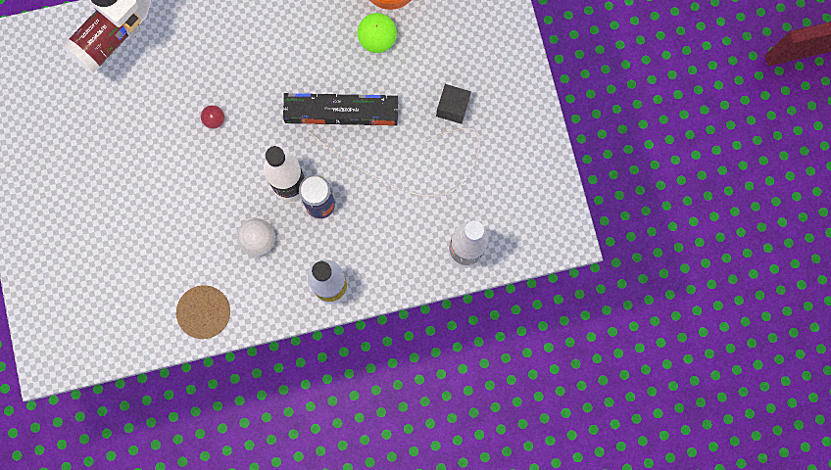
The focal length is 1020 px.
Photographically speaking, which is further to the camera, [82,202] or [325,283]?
[82,202]

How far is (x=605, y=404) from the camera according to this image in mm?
2710

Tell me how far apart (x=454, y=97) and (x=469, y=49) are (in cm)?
12.2

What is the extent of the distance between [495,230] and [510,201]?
60 mm

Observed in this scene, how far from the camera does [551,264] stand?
181.7cm

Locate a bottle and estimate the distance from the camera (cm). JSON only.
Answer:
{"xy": [467, 244], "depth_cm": 163.9}

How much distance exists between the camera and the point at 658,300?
2.757 m

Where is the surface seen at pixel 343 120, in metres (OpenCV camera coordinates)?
(-0.129, -0.205, 1.827)

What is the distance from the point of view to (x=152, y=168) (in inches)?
72.20

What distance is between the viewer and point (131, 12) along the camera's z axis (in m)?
1.565

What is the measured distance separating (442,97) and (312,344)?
3.626 ft

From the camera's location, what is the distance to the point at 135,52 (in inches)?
73.56

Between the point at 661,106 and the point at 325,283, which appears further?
the point at 661,106

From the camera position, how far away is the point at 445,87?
1.816 metres

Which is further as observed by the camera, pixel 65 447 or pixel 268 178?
pixel 65 447

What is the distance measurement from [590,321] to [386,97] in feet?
3.812

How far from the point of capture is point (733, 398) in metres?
2.718

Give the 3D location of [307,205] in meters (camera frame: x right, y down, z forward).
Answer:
(-0.181, -0.050, 1.708)
